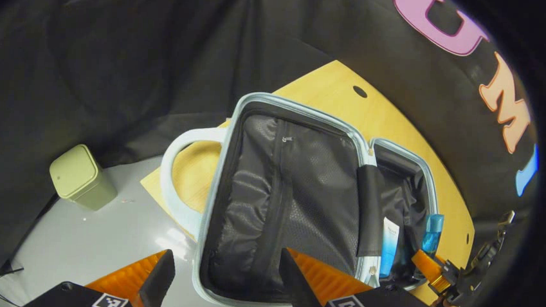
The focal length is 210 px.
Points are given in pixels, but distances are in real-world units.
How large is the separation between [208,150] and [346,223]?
22.0 centimetres

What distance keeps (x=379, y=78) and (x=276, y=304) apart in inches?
29.85

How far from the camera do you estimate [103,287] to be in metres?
0.052

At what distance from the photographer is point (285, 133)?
0.300 metres

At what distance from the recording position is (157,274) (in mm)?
83

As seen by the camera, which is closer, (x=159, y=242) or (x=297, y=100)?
(x=297, y=100)

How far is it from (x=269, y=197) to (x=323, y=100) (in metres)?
0.339

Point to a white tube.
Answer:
(389, 244)

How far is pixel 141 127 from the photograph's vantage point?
0.692 metres

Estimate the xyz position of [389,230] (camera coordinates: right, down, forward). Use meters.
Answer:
(0.225, 0.151, 0.314)

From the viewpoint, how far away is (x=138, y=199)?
736 mm

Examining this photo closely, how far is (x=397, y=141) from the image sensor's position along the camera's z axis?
1.701 ft

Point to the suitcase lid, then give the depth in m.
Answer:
[282,193], 0.230 m

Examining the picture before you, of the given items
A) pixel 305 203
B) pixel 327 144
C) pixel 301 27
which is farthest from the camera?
pixel 301 27

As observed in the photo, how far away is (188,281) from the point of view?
24.77 inches

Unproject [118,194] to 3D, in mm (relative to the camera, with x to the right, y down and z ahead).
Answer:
(-677, 199, 706)

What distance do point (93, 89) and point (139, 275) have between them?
559 millimetres

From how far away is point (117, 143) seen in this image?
66.1cm
